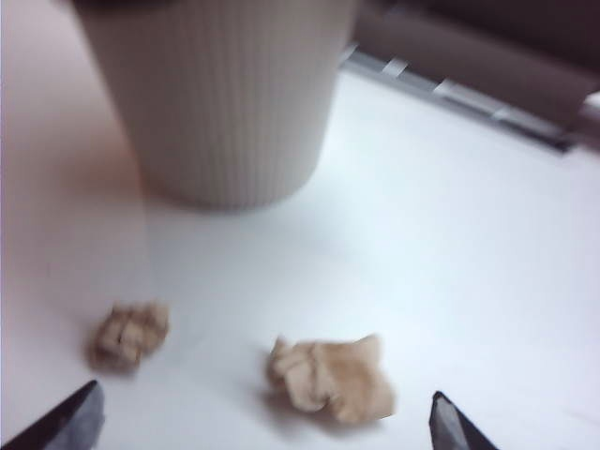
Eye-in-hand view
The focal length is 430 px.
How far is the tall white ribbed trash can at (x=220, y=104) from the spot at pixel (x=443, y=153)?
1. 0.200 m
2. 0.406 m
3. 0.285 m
3
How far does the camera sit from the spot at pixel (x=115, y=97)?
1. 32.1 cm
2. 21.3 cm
1
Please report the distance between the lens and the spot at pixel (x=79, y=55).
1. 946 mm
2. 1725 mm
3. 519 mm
3
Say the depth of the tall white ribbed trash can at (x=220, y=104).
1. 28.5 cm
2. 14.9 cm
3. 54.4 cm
1
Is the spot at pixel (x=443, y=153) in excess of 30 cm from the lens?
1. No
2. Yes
2
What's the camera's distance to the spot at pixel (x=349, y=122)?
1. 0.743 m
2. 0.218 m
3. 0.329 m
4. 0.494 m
4
